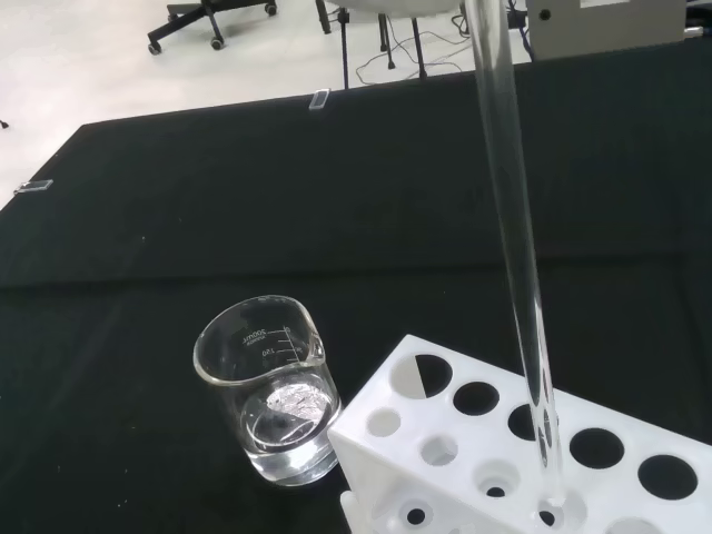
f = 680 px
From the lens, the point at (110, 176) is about 79 centimeters away.
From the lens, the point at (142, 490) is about 44 centimeters away.
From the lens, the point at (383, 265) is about 55 centimeters away.
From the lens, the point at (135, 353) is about 54 centimeters away.
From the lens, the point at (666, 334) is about 43 centimeters away.
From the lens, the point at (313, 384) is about 37 centimeters away.
